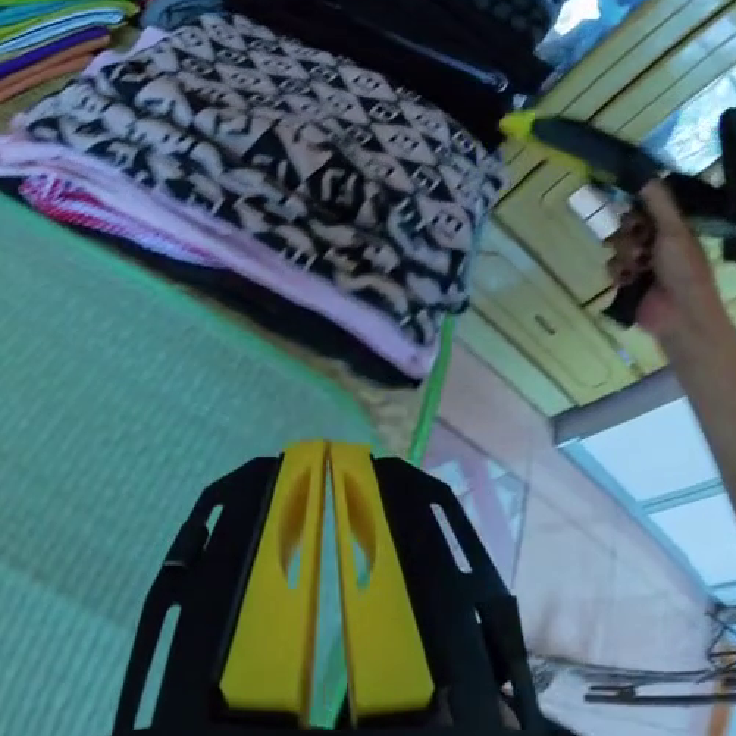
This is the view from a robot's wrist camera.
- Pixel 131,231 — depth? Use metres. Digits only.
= 0.33
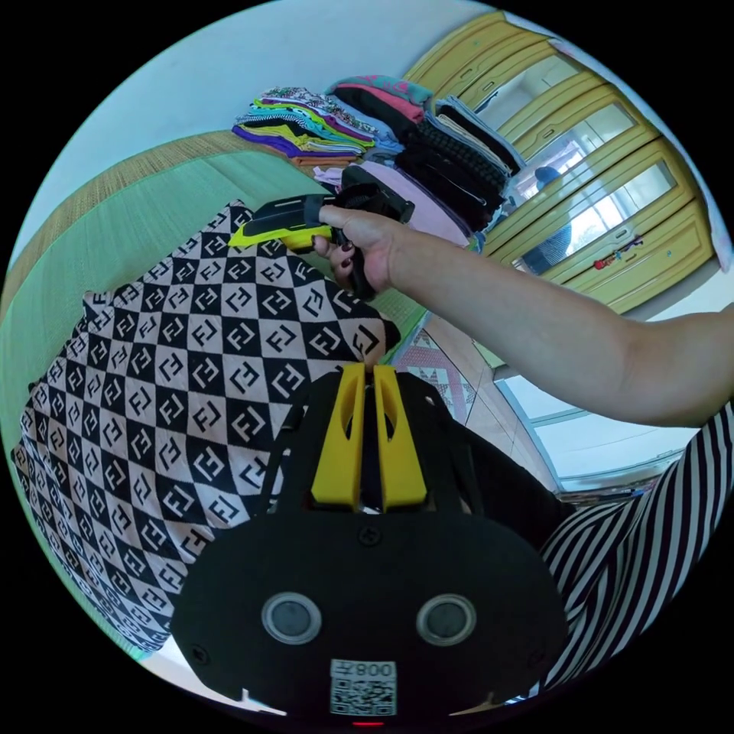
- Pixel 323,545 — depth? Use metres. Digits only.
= 0.04
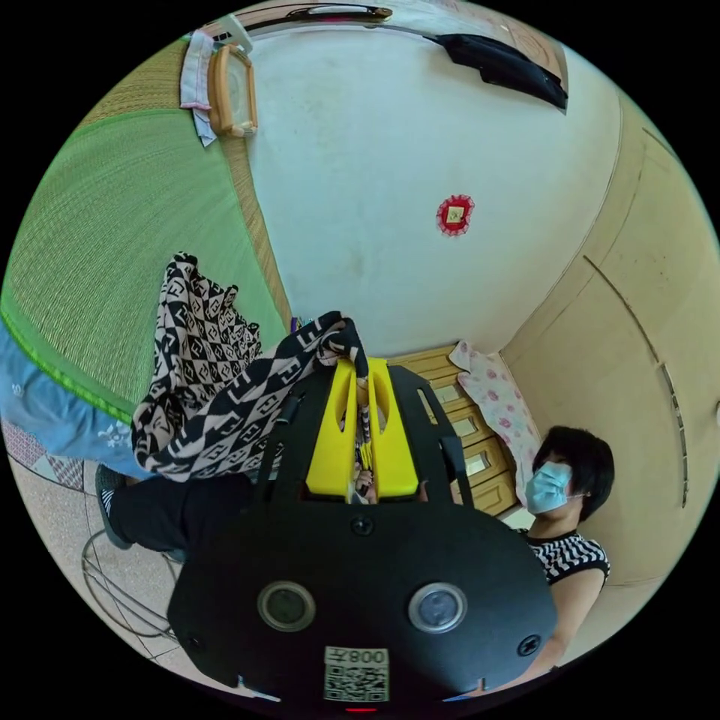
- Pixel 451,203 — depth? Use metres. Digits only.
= 1.10
